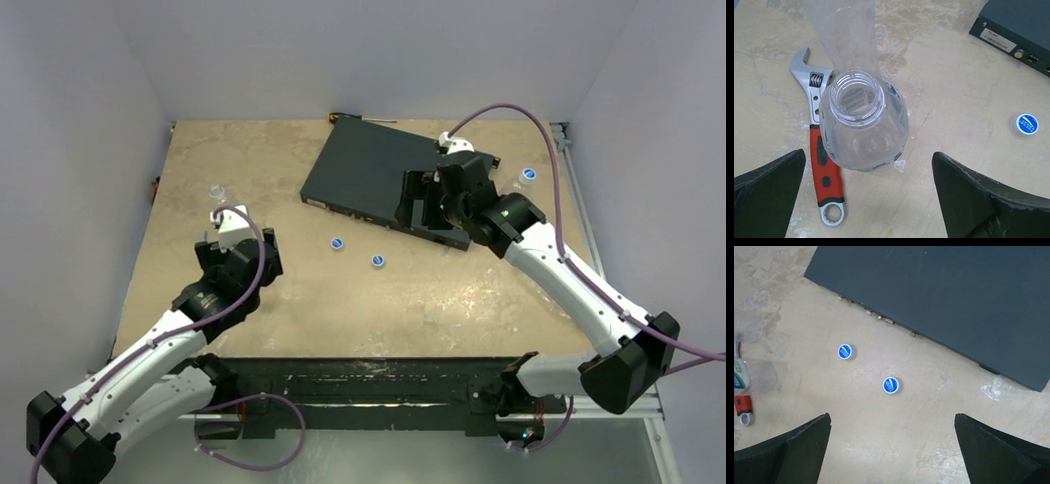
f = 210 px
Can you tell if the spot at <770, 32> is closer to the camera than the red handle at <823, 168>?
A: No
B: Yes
A
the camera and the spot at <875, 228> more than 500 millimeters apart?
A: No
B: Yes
A
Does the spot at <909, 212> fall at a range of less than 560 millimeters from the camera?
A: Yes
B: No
A
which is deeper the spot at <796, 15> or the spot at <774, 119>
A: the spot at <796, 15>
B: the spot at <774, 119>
A
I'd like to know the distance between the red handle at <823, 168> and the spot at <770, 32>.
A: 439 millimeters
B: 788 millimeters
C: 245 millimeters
C
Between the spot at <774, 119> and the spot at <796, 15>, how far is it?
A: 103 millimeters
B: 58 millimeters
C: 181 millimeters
C
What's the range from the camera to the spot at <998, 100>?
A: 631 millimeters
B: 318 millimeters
B
